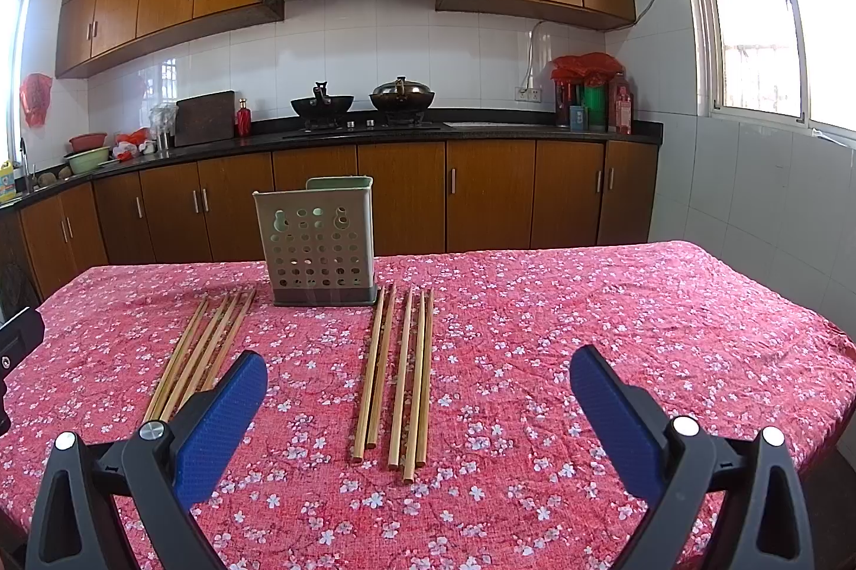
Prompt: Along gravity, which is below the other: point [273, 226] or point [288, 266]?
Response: Point [288, 266]

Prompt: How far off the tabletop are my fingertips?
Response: 13.4cm

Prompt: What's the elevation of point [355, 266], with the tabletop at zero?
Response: 4.7cm

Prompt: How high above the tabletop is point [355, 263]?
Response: 5.2cm

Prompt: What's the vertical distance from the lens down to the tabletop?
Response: 21.4cm

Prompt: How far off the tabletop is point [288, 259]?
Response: 5.8cm

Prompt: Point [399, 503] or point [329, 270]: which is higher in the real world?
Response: Point [329, 270]

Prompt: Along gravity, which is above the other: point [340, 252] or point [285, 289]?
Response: Point [340, 252]

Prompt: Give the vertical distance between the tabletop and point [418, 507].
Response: 0.0cm

